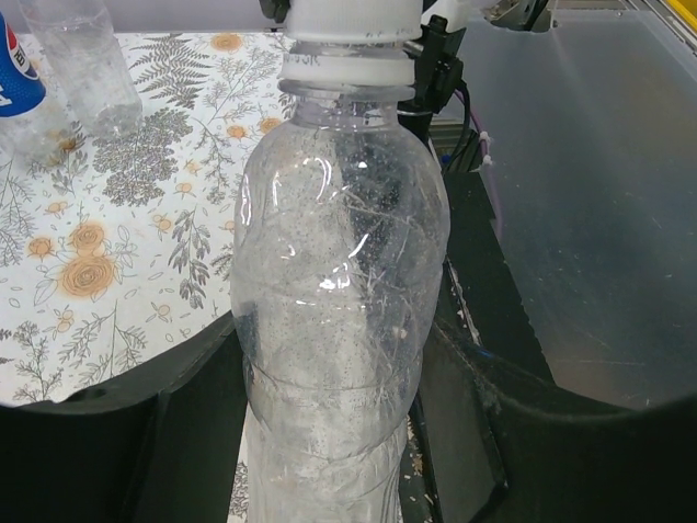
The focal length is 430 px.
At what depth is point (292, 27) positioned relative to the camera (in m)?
0.09

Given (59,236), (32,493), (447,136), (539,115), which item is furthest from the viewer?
(539,115)

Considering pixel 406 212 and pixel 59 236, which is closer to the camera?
pixel 406 212

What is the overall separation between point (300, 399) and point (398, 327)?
0.03 m

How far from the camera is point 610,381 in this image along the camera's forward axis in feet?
1.16

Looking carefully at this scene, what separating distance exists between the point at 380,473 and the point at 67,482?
0.300 feet

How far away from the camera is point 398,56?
0.09 m

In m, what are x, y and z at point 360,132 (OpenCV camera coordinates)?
(0.003, -0.029, 0.095)

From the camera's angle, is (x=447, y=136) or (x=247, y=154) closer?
(x=247, y=154)

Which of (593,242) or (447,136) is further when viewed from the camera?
(447,136)

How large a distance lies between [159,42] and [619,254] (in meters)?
0.60

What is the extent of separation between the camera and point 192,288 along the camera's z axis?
363 mm

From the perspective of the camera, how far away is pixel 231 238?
39.4 cm

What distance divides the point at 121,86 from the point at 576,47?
61.3cm

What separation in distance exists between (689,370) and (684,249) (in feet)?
0.45

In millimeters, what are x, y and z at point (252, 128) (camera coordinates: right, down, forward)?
(-107, -147, 476)

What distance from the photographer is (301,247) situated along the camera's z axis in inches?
3.71

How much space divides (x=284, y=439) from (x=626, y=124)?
605 millimetres

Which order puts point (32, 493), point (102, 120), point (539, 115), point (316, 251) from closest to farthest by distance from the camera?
point (32, 493), point (316, 251), point (102, 120), point (539, 115)

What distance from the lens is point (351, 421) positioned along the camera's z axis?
0.11 m

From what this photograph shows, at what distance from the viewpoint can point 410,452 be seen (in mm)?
316

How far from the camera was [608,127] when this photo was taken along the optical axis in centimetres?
53.5

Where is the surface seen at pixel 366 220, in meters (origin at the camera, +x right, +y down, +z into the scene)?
(0.004, -0.009, 0.094)
